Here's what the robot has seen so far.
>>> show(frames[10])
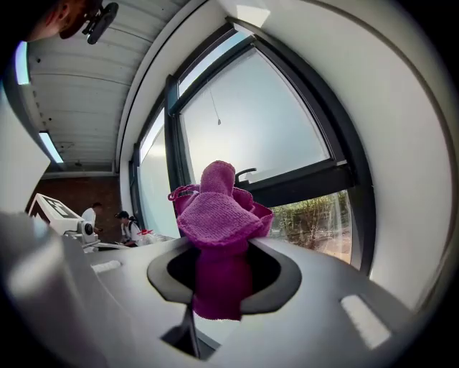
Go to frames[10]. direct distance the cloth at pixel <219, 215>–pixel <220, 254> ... 3 centimetres
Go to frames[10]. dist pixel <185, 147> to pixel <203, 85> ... 48 centimetres
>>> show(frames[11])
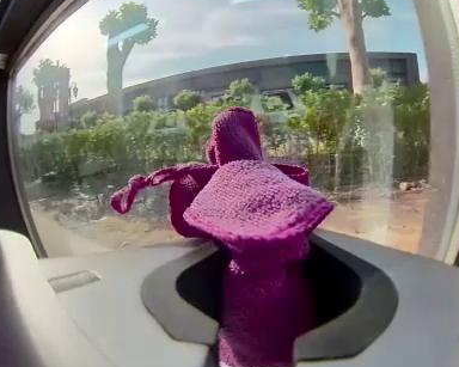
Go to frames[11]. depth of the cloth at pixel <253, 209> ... 8 centimetres
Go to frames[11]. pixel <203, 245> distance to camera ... 9 centimetres
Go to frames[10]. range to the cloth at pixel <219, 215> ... 7 centimetres
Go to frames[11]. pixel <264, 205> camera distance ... 8 centimetres
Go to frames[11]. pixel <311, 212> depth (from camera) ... 7 centimetres
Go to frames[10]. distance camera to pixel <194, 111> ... 71 centimetres
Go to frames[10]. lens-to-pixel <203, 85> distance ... 61 centimetres
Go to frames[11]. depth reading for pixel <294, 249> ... 7 centimetres
